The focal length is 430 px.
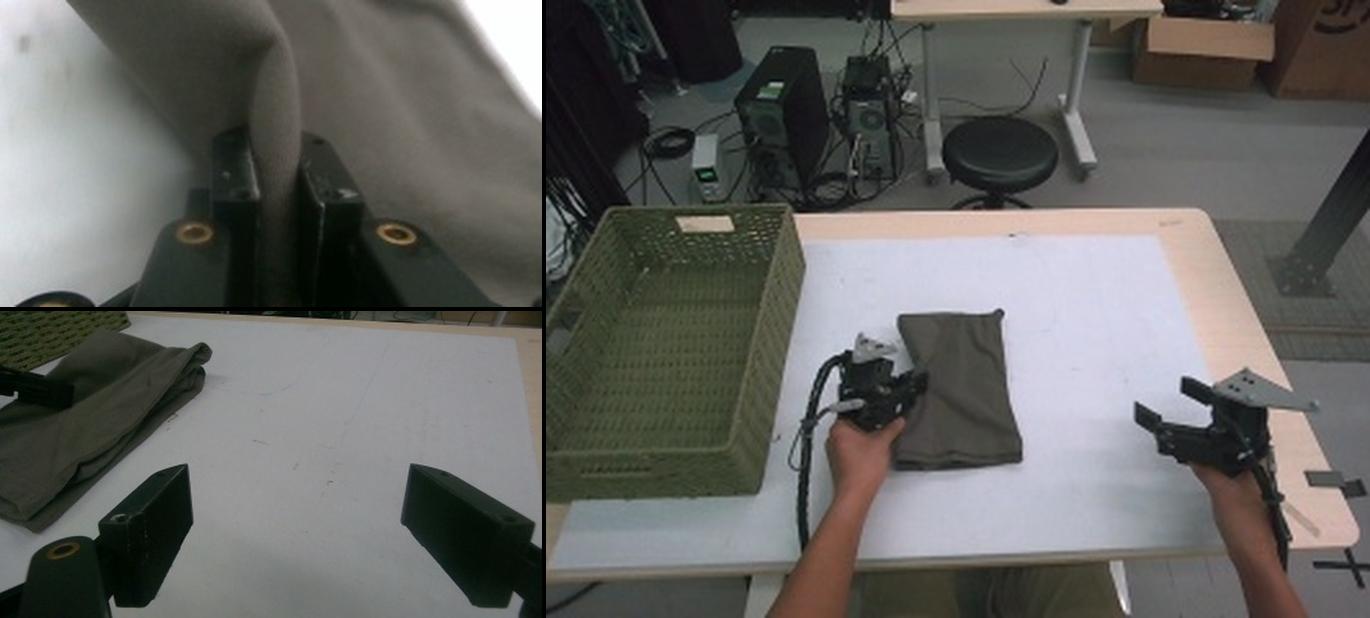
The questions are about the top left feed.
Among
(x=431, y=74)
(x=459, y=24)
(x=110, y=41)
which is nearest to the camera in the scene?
(x=110, y=41)

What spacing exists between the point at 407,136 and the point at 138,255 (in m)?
0.101

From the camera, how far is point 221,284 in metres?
0.061

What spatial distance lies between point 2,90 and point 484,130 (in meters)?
0.171

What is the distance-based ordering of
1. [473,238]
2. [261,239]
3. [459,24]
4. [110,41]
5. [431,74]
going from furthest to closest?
[459,24] > [431,74] > [473,238] > [110,41] > [261,239]

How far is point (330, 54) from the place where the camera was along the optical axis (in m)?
0.172

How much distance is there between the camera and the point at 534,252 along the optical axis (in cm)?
13.5

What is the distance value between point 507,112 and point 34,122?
0.178 meters

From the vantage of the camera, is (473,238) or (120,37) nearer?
(120,37)

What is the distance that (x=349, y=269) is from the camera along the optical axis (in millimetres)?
80

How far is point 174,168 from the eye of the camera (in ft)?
0.397

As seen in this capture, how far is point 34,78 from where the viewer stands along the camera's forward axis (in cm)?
12.3

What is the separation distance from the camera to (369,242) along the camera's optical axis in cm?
7.4

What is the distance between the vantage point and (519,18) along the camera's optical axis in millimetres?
243

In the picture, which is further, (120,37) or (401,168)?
(401,168)

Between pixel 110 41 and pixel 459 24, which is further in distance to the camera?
pixel 459 24

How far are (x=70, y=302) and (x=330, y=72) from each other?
130 mm

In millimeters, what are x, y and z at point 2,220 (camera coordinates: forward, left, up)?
(98, 65, -16)

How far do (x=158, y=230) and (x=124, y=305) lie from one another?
0.046 metres

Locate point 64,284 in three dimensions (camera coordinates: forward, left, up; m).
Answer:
(0.095, 0.048, -0.030)

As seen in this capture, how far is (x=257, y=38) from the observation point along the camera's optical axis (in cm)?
10.0

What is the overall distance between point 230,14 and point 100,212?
0.193 feet

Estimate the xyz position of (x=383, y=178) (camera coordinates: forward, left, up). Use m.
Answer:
(0.137, -0.034, -0.008)
